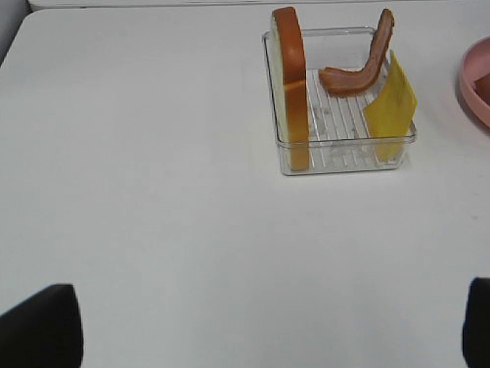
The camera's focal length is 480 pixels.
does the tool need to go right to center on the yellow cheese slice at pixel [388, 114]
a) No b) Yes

b

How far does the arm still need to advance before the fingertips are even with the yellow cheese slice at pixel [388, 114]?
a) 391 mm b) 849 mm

a

